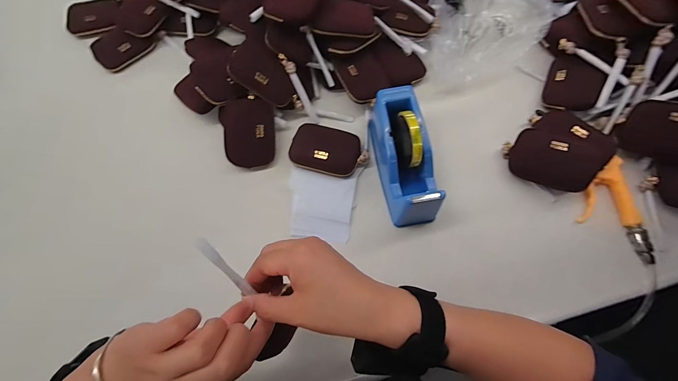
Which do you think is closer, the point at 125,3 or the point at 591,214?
the point at 591,214

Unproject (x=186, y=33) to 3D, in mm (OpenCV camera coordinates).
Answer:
(-323, -331, 650)

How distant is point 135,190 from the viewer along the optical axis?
81.7 centimetres

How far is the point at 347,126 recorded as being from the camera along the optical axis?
560mm

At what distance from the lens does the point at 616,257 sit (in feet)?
1.521

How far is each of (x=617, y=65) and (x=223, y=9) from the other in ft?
2.278

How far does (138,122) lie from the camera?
0.736 meters

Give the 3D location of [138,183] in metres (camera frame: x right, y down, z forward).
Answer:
(-0.528, -0.017, 0.812)

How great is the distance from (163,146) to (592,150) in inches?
35.98

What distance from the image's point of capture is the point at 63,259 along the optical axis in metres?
0.734

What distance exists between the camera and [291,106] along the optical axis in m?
0.572

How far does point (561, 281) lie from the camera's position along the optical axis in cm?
47.1

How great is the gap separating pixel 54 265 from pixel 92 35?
54.0cm

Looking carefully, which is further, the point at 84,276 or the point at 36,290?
the point at 84,276

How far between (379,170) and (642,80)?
0.446 metres

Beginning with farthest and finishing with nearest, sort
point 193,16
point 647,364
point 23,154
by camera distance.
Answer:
point 23,154 → point 193,16 → point 647,364

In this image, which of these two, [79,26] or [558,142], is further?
[79,26]

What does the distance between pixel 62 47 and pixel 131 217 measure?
1.589 feet

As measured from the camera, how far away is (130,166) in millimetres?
782

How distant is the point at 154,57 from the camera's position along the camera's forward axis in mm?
663

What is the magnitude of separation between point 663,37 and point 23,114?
1.258 metres

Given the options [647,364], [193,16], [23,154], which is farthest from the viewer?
[23,154]

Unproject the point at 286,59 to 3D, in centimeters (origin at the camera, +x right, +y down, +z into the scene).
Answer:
(-9.0, -22.5, 52.8)
